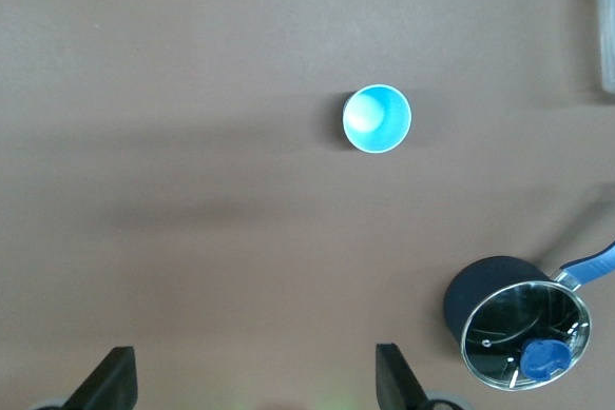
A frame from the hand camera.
Question: Question for the scene: gripper goes 9 in ahead in its facing direction — is the blue cup at pixel <377, 113> still beyond it?
Answer: yes

Question: For alignment with the blue cup at pixel <377, 113>, is a rightward move of the end effector required?
Answer: yes

Question: Gripper-frame vertical error to the blue cup at pixel <377, 113> (inches)?
Answer: up 5.2

